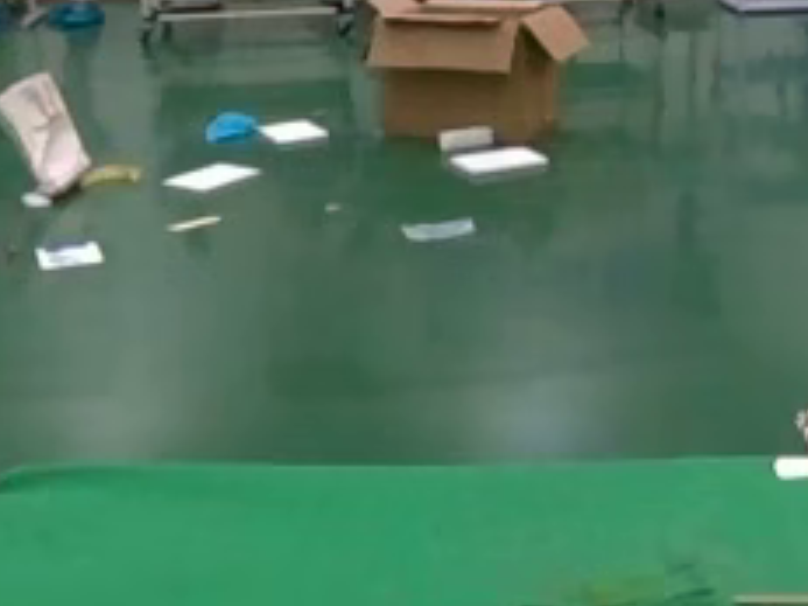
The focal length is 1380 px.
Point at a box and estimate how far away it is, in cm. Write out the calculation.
Position in the image: (449, 57)
Opposite edges: (368, 61), (557, 73)
Size in the image = √((557 − 368)² + (73 − 61)²) = 189 px
Actual size ≈ 57.6 cm
Depth = focal length × actual size / size in the image = 1380 × 57.6 / 189 = 420.6 cm
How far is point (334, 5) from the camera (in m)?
5.81
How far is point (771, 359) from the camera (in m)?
2.53
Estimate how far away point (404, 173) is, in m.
3.79
